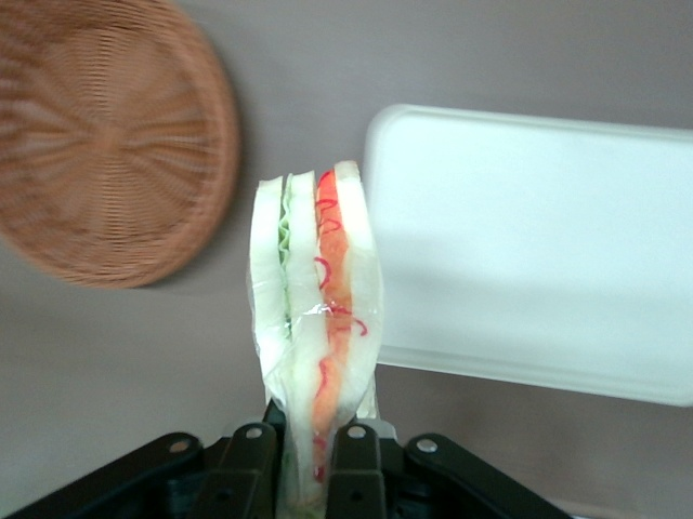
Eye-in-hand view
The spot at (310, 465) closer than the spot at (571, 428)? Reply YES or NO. YES
